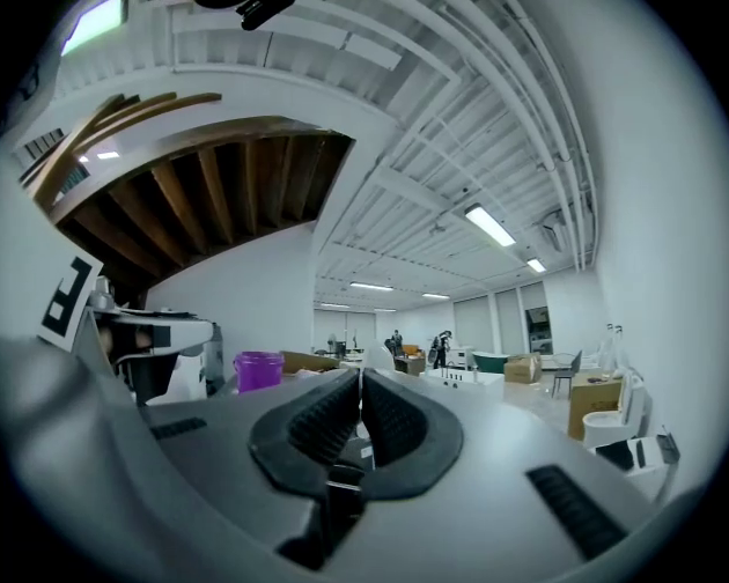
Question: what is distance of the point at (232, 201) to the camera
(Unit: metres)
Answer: 1.15 m.

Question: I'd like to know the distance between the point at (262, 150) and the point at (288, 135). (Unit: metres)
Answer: 0.23 m.

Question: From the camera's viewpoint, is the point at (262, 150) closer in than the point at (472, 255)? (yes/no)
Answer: Yes.

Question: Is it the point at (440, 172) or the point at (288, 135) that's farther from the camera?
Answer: The point at (440, 172).

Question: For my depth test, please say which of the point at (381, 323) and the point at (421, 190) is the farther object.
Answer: The point at (381, 323).

